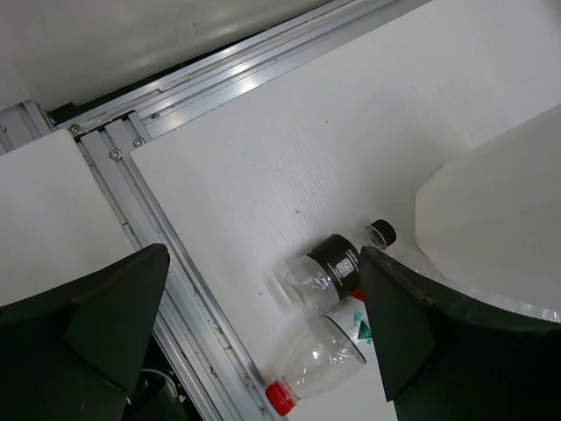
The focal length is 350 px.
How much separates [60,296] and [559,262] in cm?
30.0

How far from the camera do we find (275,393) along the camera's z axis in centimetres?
34.8

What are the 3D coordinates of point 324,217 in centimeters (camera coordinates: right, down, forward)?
(6.1, 0.5, 41.4)

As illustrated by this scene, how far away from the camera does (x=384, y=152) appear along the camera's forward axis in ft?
1.429

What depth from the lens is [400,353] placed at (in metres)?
0.100

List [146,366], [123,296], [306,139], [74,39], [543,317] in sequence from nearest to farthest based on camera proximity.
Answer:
[123,296] → [74,39] → [146,366] → [306,139] → [543,317]

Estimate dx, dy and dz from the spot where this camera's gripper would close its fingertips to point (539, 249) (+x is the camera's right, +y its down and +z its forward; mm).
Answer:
(202, 10, 103)

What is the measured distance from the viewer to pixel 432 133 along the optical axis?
451 millimetres

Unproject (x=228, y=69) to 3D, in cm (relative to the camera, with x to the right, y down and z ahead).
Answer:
(-5.5, -17.5, 41.8)

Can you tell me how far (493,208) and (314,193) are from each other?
18.7 cm

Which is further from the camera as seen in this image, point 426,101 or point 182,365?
point 426,101

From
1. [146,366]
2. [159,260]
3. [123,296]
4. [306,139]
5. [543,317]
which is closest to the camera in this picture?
[123,296]

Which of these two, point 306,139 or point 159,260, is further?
point 306,139

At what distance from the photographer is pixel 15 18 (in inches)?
10.34

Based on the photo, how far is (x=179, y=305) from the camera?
37.9cm

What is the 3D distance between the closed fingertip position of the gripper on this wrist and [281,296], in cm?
25.9

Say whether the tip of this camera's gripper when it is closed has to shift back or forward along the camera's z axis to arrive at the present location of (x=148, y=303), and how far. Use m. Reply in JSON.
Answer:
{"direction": "back", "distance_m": 0.020}

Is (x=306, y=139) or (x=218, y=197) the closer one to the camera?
(x=218, y=197)

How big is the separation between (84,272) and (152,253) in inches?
10.75

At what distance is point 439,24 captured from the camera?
0.468 meters

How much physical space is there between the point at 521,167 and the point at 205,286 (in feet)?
1.041

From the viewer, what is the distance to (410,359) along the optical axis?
0.092 meters

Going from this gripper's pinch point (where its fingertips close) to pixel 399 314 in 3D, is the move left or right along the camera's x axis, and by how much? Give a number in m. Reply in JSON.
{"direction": "right", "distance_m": 0.042}

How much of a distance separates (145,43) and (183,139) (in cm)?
10.7

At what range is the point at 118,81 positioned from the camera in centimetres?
40.0

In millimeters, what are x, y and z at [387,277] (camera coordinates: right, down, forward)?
(36, 20, 110)

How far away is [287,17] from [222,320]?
386 mm
